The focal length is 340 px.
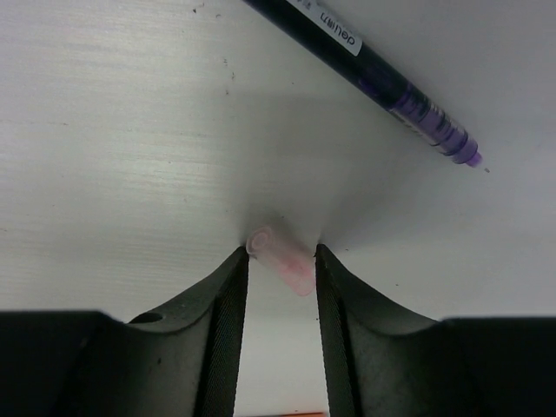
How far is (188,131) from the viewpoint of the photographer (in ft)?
0.354

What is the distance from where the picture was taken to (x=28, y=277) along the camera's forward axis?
0.528 feet

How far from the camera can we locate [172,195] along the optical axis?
12.6 centimetres

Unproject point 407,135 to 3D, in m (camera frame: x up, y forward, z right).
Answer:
(0.024, 0.111, 0.041)

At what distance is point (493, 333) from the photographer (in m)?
0.034

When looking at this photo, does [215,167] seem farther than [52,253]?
No

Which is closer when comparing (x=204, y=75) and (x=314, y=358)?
(x=204, y=75)

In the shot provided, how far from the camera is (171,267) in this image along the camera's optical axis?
0.158 meters

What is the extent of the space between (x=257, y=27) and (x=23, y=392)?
0.086 m

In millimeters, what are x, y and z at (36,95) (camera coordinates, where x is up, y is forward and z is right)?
(33, 98, -72)

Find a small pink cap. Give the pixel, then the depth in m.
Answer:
(291,274), 0.164 m

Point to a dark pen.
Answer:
(347, 48)

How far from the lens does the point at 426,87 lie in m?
0.098

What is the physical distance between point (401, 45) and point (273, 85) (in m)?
0.036

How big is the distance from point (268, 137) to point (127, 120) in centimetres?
4.4

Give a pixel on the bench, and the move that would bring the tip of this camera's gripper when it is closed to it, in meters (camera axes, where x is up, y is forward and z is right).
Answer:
(131, 130), offset (0.044, -0.042, -0.046)

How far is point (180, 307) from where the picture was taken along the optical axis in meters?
0.083

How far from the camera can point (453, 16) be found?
86 millimetres

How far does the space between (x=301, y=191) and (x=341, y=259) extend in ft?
0.153

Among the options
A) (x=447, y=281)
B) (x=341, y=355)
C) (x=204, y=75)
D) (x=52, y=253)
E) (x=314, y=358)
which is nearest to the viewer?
(x=341, y=355)
